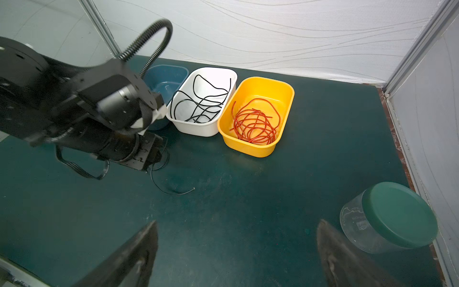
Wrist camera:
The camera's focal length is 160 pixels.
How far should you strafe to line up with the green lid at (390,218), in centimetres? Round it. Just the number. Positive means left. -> -21
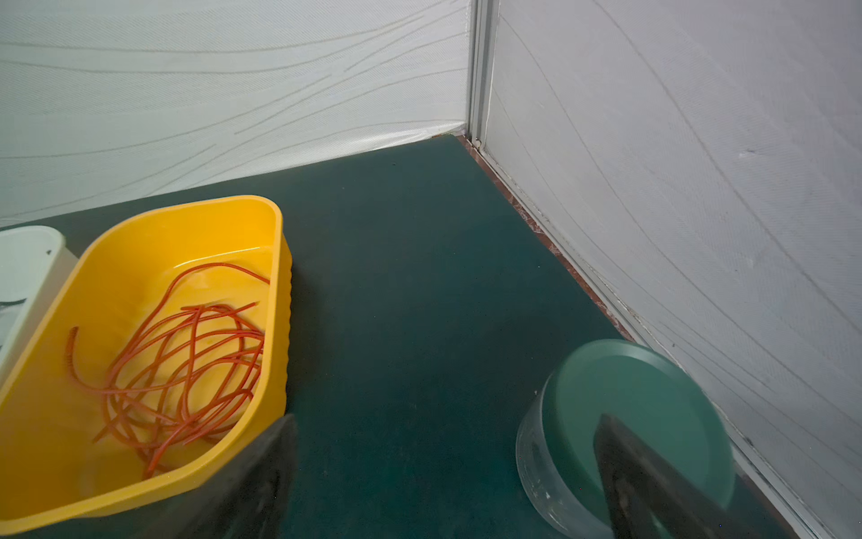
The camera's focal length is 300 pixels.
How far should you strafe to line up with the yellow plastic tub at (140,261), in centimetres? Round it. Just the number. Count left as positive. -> +30
